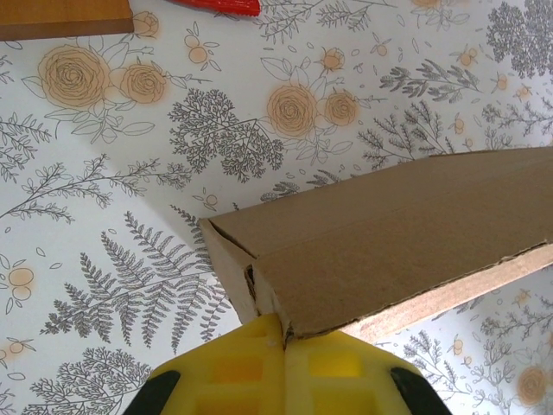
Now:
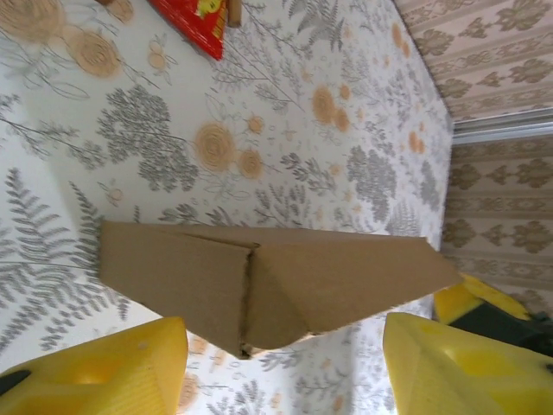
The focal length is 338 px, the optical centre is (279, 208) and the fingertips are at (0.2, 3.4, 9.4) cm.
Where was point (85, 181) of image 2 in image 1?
[182, 200]
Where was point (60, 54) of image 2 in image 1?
[118, 101]
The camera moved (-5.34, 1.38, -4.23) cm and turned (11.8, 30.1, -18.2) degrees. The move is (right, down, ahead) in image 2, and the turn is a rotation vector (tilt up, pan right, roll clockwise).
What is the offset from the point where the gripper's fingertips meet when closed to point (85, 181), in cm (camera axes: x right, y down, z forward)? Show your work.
Same point in image 1: (182, 200)
Lens distortion: small
With the camera's turn undone = (182, 200) rotated by (-11.8, -30.1, 18.2) degrees = (-72, 203)
Shift in x = -72 − 85 = -157 px
Pixels from centre = -72 − 279 = -351 px
Depth = (focal length × move right − pixels from centre × move ahead) / shift = (338 × (-5.34) − (-351) × (-4.23)) / (-157) = (-1804.92 − 1484.73) / (-157) = -3289.65 / (-157) = 21.0 cm
Right of the camera = (x − centre x) × depth / focal length = (85 − 279) × 21.0 / 338 = -12.1 cm
Down from the camera = (y − centre y) × depth / focal length = (181 − 208) × 21.0 / 338 = -1.7 cm
Offset = (right, down, depth) − fingertips = (-12.1, -1.7, 21.0) − (0.2, 3.4, 9.4) = (-12.3, -5.1, 11.6) cm
Would closing now pinch that exact spot? no
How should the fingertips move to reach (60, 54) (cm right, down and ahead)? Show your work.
Same point in image 1: (118, 101)
Lens distortion: small
With the camera's turn undone = (118, 101) rotated by (-11.8, -30.1, 18.2) degrees = (-115, 43)
Shift in x = -115 − 60 = -175 px
Pixels from centre = -115 − 279 = -394 px
Depth = (focal length × move right − pixels from centre × move ahead) / shift = (338 × (-5.34) − (-394) × (-4.23)) / (-175) = (-1804.92 − 1666.62) / (-175) = -3471.54 / (-175) = 19.8 cm
Right of the camera ≈ -13.0 cm
Down from the camera ≈ -9.1 cm
Offset = (right, down, depth) − fingertips = (-13.0, -9.1, 19.8) − (0.2, 3.4, 9.4) = (-13.2, -12.5, 10.4) cm
Would closing now pinch that exact spot? no
